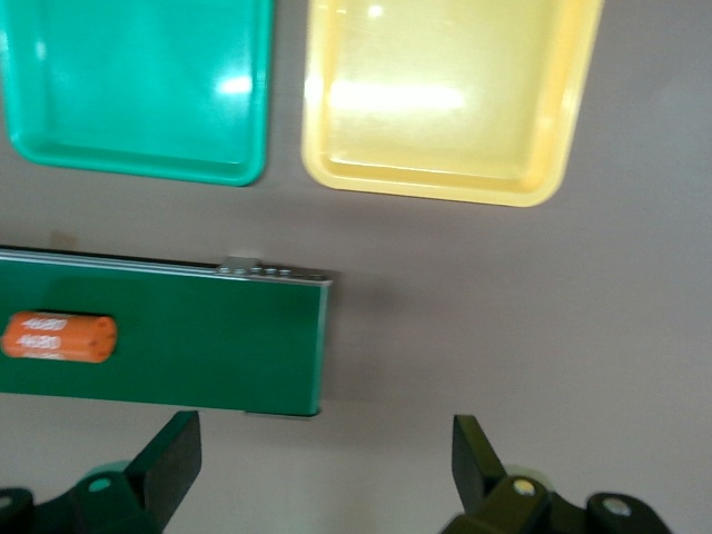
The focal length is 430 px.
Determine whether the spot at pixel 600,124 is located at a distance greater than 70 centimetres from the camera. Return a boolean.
False
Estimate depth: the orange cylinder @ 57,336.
I'd say 38.8 centimetres.
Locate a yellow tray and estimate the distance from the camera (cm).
445,100, 44.0 centimetres
